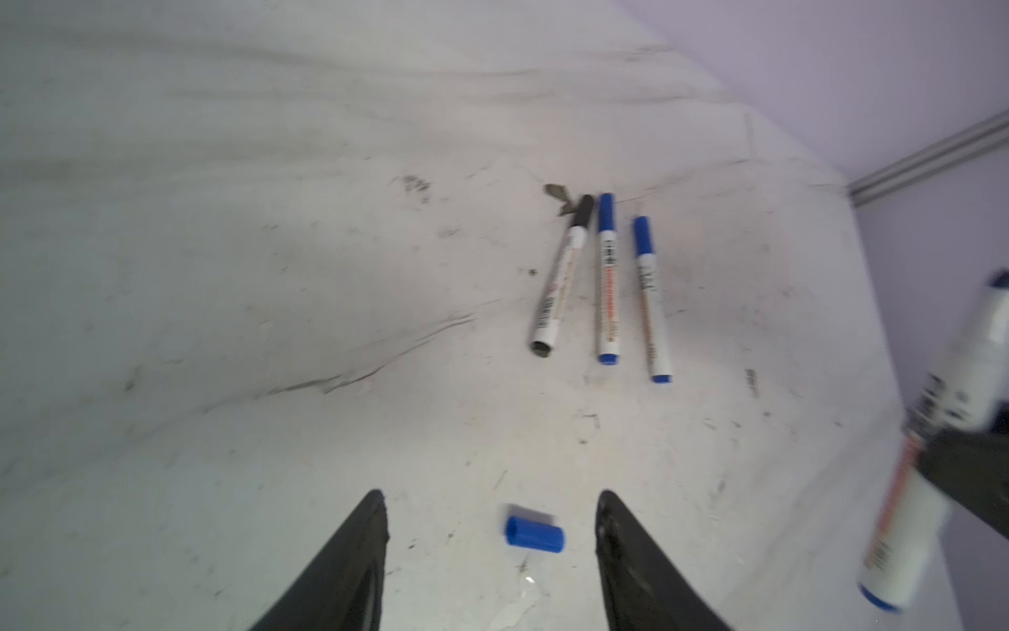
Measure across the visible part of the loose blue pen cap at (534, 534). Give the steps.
Real span ≈ 3.7 cm
Edges: (505, 529), (565, 541)
Span in pixels = √((565 - 505)² + (541 - 529)²) = 61 px
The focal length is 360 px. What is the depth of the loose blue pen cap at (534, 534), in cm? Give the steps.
Distance = focal length × real span / span in pixels = 360 × 3.7 / 61 = 21.8 cm
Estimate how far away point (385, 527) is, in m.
0.094
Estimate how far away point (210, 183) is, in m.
0.186
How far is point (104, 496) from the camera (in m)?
0.142
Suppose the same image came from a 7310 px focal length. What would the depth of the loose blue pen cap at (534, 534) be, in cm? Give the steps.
Distance = focal length × real span / span in pixels = 7310 × 3.7 / 61 = 443.4 cm
